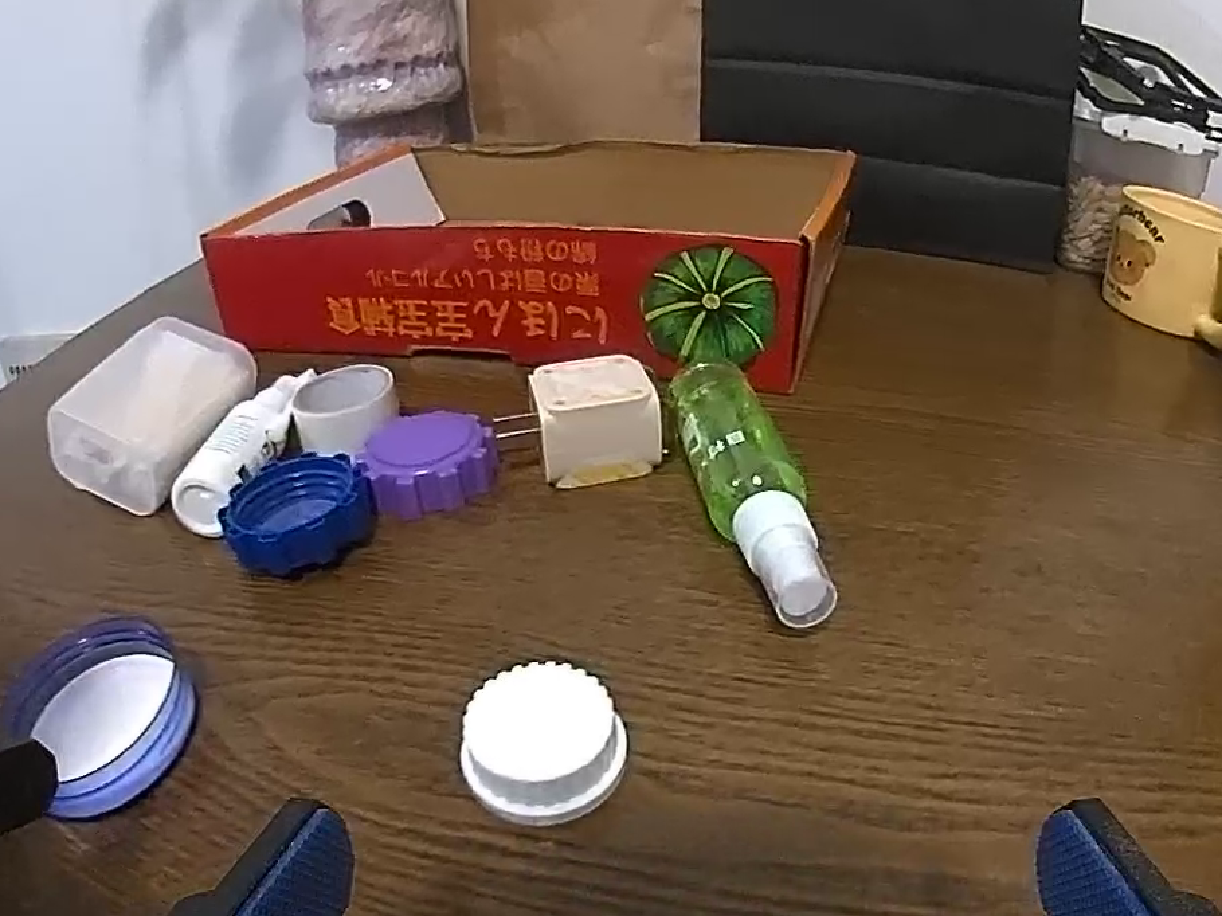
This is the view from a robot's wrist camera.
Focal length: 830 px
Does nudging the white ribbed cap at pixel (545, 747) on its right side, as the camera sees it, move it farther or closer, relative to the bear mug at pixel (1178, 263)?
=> farther
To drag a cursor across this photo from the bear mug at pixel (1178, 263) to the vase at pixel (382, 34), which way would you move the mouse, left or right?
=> left
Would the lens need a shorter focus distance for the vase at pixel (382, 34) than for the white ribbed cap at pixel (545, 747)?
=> no
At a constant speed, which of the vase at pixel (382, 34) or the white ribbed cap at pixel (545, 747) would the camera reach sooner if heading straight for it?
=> the white ribbed cap
